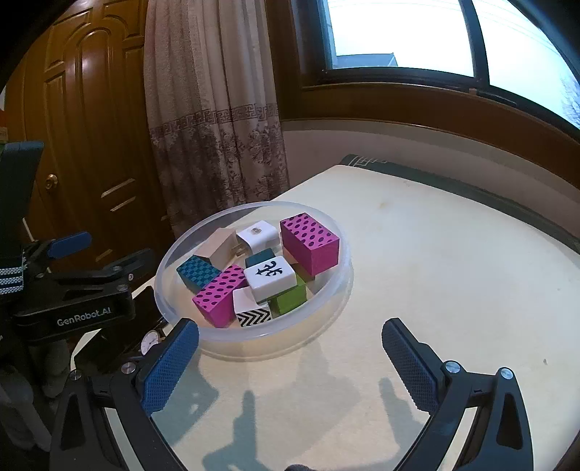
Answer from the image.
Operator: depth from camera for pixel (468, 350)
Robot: About 14.5 cm.
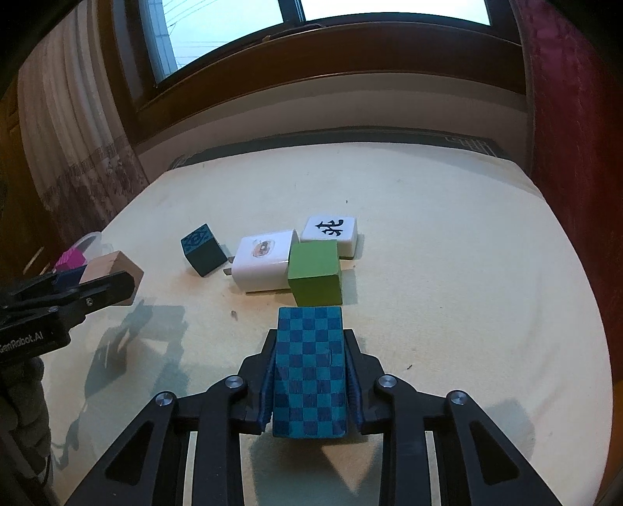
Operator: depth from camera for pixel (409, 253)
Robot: About 16.4 cm.
